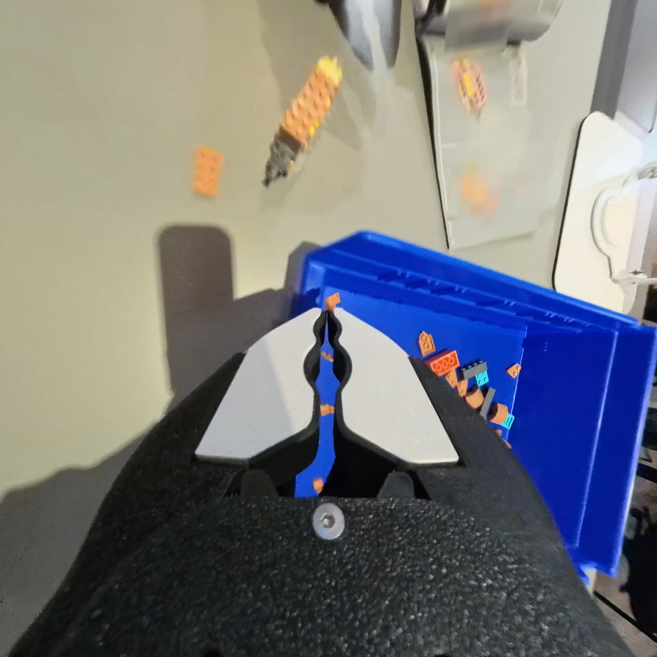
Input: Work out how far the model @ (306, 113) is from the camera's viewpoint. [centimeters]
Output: 18.1cm
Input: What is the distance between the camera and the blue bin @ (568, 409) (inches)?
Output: 10.7in
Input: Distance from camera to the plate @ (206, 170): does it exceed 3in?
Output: yes
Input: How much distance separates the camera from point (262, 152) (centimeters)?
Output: 21.3cm
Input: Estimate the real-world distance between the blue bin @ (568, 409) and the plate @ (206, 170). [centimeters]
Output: 38.5cm
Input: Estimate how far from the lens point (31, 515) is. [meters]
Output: 0.181m
